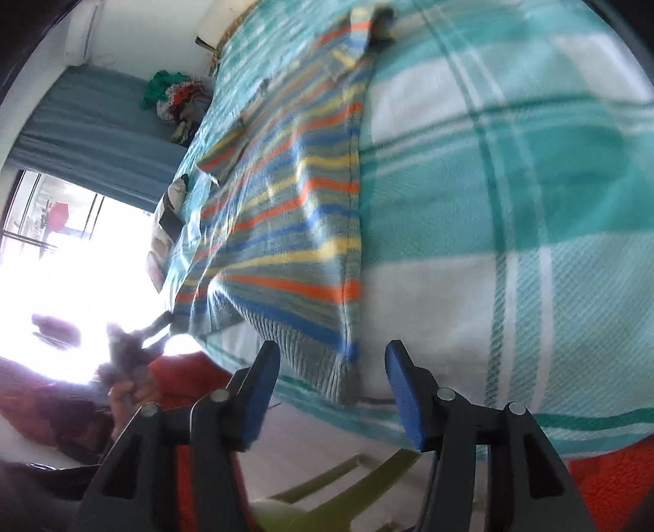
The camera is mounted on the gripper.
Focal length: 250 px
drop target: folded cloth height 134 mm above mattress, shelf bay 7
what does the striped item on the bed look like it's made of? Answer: Knitted or woven fabric
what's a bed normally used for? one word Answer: Sleeping
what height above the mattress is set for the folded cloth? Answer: 134 mm
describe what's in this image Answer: A striped piece of cloth lies on a bed with a teal and white plaid sheet, with black gripper jaws in front and a bright window with a blue-grey curtain to the left.
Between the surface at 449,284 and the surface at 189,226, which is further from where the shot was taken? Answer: the surface at 189,226
